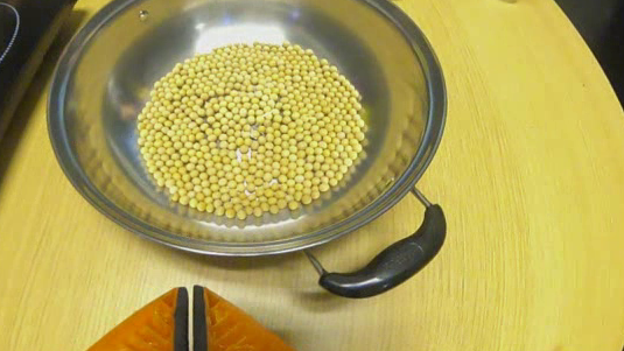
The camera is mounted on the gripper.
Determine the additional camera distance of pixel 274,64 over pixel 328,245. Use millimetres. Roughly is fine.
approximately 57 mm
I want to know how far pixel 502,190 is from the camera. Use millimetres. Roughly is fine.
approximately 296 mm
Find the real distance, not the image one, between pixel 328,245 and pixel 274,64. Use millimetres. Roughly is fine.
approximately 181 mm
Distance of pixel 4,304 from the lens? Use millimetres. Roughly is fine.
approximately 201 mm
